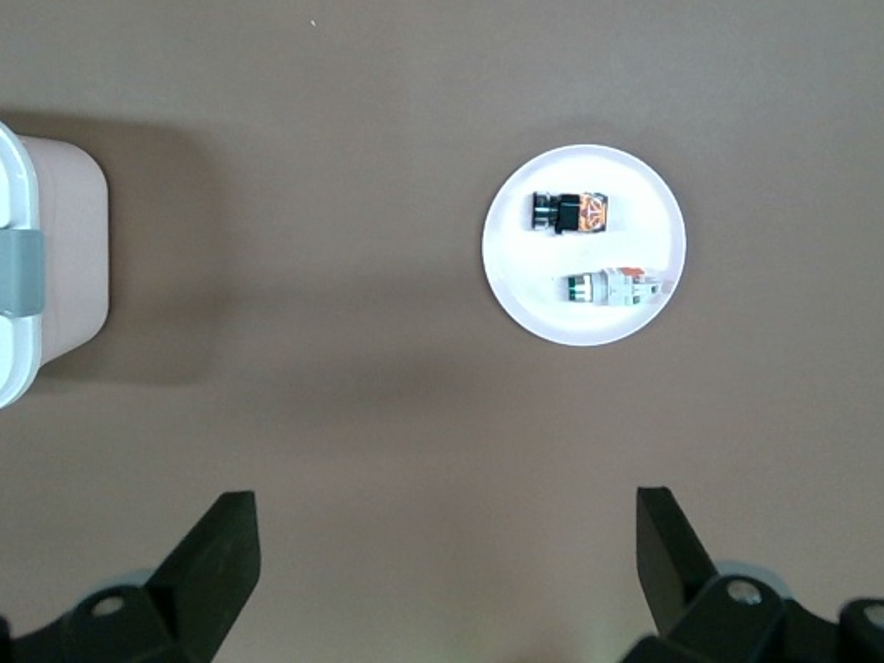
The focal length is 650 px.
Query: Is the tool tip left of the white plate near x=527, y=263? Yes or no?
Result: yes
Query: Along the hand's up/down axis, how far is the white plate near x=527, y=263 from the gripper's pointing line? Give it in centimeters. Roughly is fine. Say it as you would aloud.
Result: up: one centimetre
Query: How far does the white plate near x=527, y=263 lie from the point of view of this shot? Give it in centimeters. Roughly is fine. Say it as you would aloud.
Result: sixty centimetres
